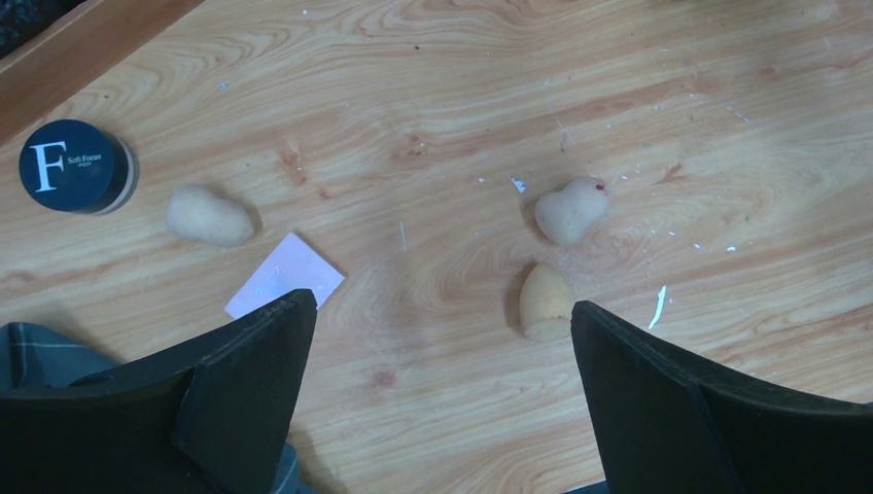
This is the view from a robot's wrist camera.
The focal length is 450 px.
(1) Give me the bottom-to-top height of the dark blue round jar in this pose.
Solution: I'd say 1.1 inches.
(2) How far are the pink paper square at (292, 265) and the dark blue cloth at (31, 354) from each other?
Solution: 7.1 inches or so.
